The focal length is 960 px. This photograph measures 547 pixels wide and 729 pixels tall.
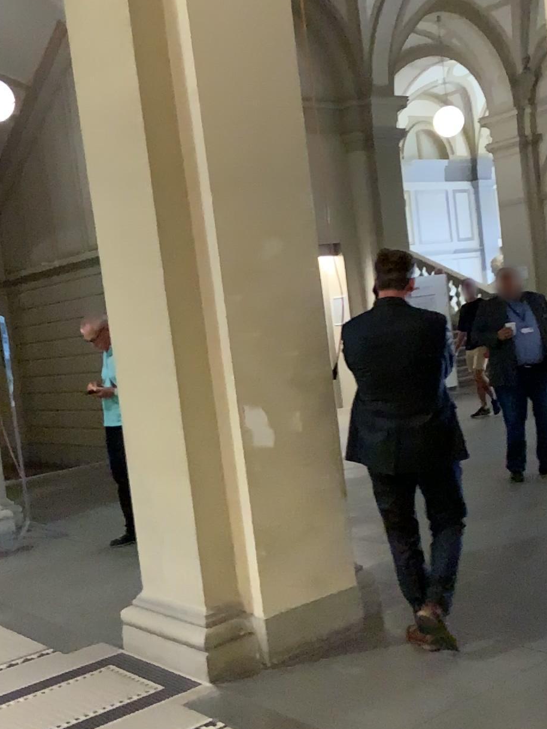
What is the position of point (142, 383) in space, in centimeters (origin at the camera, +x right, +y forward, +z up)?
(-59, 438, -9)

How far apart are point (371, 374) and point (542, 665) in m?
1.37

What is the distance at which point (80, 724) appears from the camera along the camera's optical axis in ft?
12.4

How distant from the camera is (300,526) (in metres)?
4.40

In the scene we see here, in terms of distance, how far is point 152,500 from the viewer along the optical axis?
4.43m

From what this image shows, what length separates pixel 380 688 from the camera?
12.5 feet

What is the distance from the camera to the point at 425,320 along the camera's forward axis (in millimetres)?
4073

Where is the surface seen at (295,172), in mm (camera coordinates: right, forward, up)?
(103, 4432, 887)

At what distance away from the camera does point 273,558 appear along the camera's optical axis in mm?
4307

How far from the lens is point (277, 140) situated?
4.35 m

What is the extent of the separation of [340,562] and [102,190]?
207 cm

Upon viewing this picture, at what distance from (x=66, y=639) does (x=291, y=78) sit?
118 inches

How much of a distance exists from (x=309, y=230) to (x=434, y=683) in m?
2.08

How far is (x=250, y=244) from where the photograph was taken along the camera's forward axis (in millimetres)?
4270

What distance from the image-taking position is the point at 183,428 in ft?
13.8

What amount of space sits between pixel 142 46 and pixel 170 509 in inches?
80.5

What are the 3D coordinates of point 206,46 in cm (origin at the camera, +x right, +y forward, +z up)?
(-29, 417, 137)
